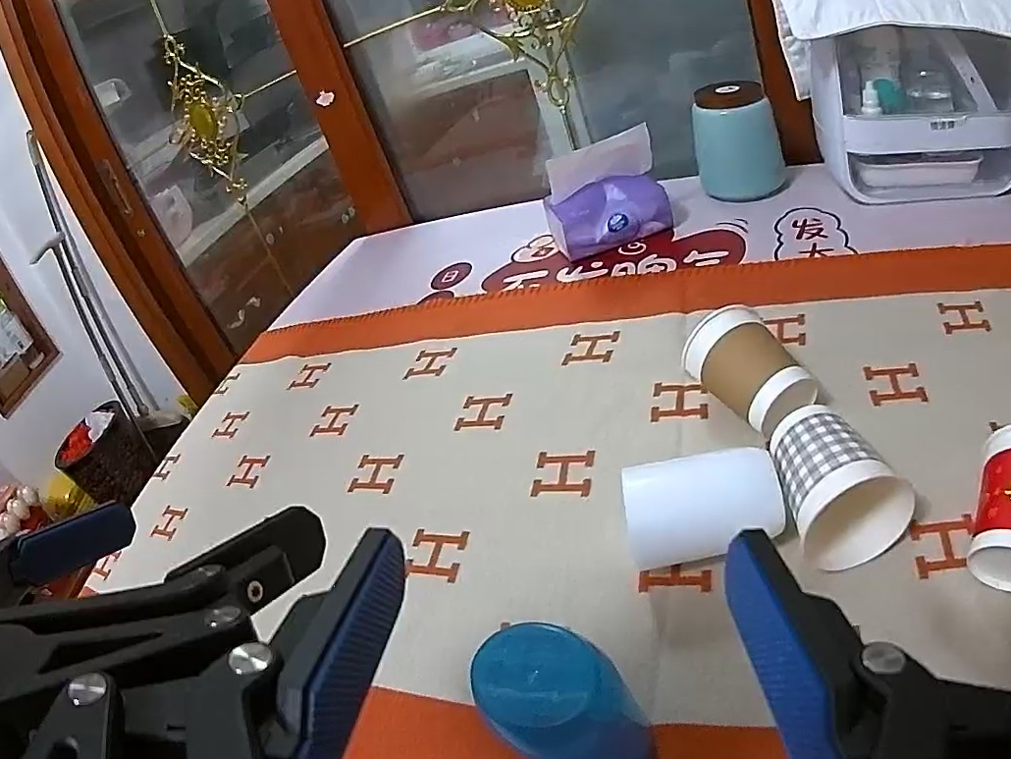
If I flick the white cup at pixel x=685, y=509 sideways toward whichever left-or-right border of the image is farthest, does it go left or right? Left
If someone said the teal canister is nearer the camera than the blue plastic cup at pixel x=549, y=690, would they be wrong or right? Wrong
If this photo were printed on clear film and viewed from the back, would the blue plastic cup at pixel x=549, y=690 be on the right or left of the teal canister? Right
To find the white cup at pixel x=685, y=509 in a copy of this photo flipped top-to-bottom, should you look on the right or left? Right
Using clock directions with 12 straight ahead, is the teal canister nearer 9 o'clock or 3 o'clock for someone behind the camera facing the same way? 3 o'clock
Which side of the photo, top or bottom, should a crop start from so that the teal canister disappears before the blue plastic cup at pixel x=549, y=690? Top
